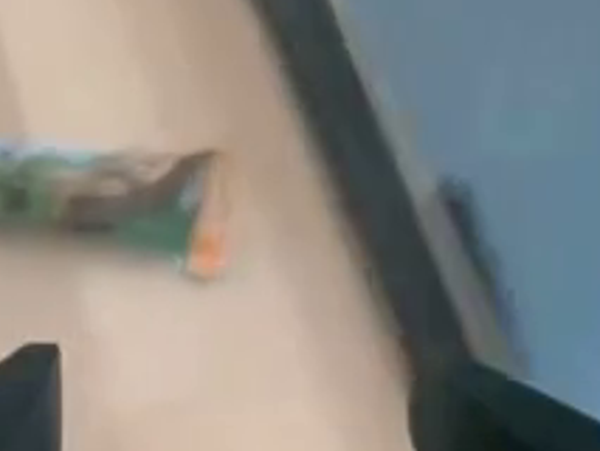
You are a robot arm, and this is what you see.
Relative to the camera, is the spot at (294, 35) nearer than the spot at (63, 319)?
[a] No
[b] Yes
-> a
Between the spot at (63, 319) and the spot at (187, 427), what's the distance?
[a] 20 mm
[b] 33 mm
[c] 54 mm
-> c
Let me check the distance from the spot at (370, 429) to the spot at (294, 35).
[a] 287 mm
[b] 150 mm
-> b
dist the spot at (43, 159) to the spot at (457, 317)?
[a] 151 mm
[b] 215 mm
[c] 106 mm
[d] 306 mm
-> a
